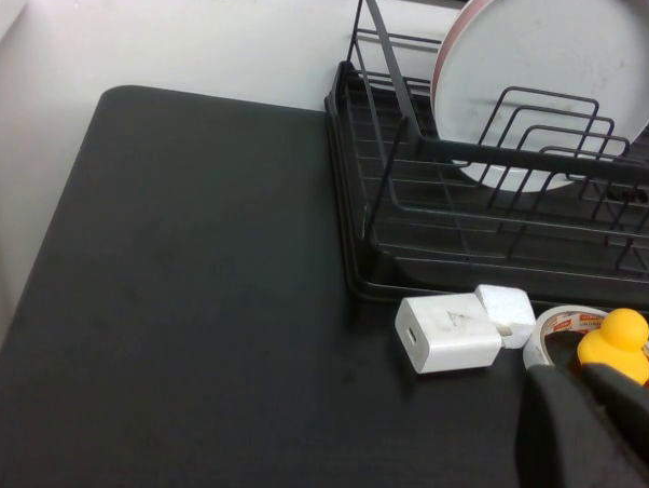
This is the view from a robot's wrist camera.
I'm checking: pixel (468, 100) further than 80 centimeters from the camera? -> No.
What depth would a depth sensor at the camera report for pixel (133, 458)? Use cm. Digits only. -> 35.6
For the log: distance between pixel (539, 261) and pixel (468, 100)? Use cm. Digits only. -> 16.8
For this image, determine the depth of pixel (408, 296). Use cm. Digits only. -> 49.6
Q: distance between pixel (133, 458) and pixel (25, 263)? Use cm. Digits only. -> 65.7
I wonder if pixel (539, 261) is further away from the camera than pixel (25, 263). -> No.
